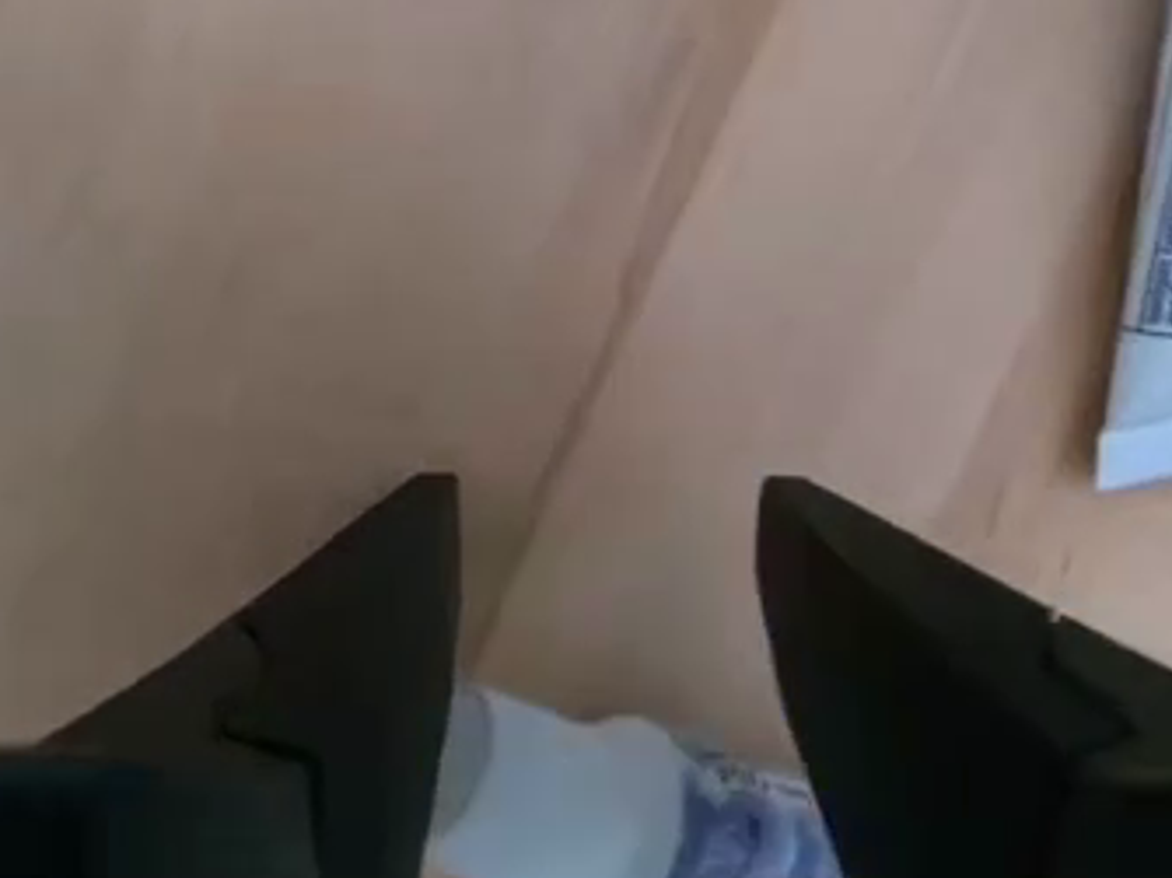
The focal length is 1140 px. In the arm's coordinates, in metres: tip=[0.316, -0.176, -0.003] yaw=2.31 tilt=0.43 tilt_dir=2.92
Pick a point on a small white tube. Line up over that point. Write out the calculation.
Small white tube: pixel (589, 820)
Going straight down, the gripper lands at: (603, 531)
Gap right in the picture ≈ -0.007 m
Gap up in the picture ≈ -0.022 m
Picture right, in the arm's axes = (cos(yaw), sin(yaw)) = (cos(2.31), sin(2.31)) = (-0.674, 0.739)
Picture up, in the arm's axes = (-sin(yaw), cos(yaw)) = (-0.739, -0.674)
Move = gap right × picture right + gap up × picture up = -0.007 × (-0.674, 0.739) + (-0.022) × (-0.739, -0.674) = (0.021, 0.010) m
Target = tip + move = (0.316, -0.176) + (0.021, 0.010) = (0.337, -0.166) m
Distance to move = √(0.021² + 0.010²) = 0.023 m
Lined up to begin with (within 0.02 m)? 0.023 ≥ 0.02, so no
